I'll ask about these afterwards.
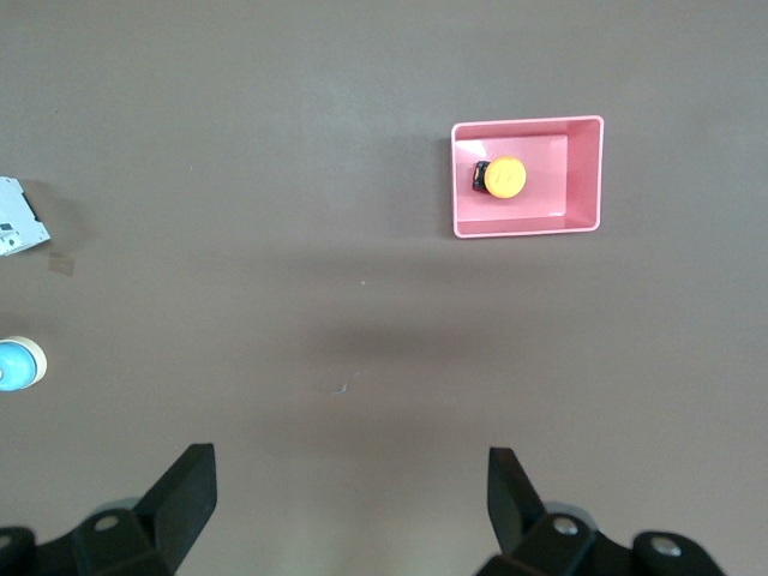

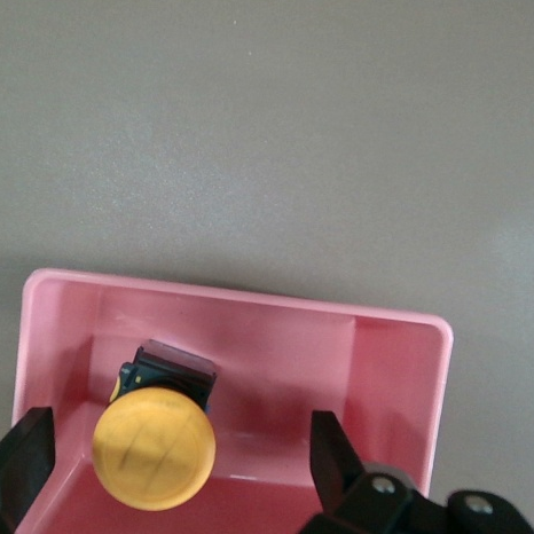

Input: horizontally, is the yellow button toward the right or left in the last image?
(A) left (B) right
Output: A
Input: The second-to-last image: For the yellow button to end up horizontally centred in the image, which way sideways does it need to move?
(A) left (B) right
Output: A
